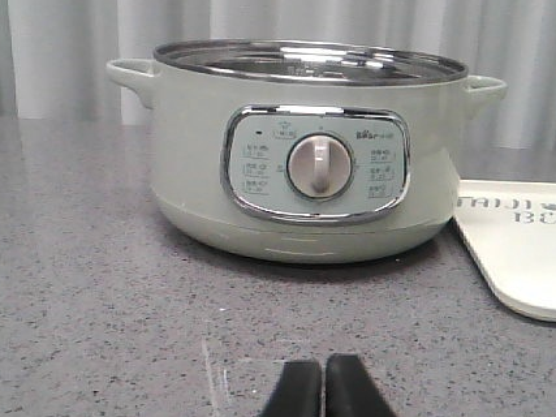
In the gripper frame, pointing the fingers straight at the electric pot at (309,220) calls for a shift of 0.001 m left and 0.066 m down.
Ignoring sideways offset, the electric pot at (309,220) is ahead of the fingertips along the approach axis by 0.278 m.
